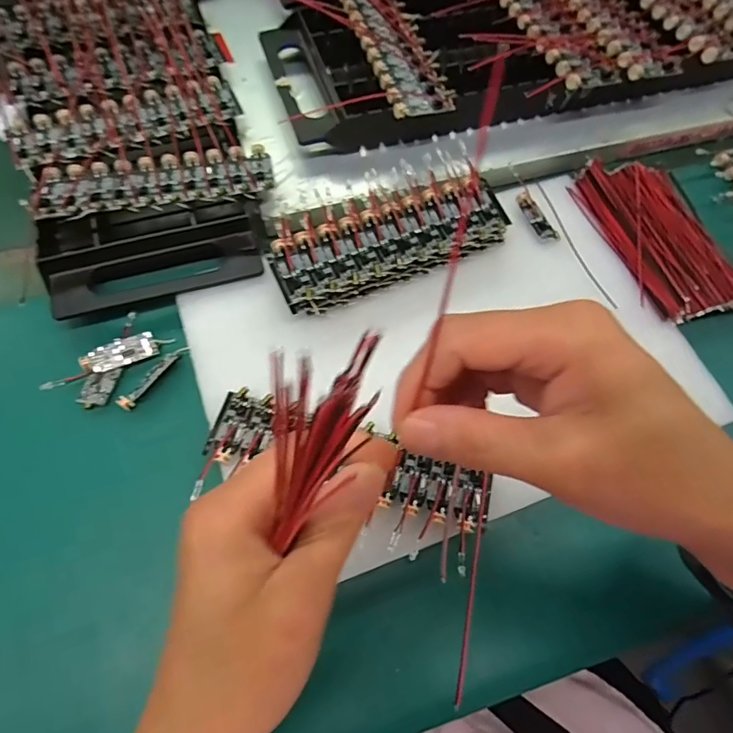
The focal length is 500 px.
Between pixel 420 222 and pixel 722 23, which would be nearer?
pixel 420 222

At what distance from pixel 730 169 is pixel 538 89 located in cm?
18.2

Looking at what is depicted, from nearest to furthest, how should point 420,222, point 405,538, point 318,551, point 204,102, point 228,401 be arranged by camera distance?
point 318,551, point 405,538, point 228,401, point 420,222, point 204,102

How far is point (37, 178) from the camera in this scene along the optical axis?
344 mm

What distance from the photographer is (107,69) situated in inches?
15.33

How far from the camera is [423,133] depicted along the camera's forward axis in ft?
1.302

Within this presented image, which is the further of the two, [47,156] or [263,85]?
[263,85]

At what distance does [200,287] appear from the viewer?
33.7cm

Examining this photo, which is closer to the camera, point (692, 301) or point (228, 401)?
point (228, 401)

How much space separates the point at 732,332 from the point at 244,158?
1.207ft

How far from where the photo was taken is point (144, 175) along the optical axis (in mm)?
344

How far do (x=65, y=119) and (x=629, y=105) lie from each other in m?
0.459

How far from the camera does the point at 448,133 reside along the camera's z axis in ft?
1.317

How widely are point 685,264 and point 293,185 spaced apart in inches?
11.46

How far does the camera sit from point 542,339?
0.136 metres

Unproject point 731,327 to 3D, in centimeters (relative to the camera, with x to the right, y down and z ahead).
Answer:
(25.8, -2.7, 35.0)

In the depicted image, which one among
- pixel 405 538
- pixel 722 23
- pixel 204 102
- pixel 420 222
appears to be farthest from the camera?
pixel 722 23

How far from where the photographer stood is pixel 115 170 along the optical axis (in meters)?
0.346

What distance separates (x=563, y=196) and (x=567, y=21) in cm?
16.0

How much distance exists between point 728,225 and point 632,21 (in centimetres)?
19.2

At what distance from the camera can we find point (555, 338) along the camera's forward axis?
13.5 cm

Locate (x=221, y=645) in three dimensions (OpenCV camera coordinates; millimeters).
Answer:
(-42, 80, 142)

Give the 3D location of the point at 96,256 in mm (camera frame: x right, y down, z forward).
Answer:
(-177, -72, 325)
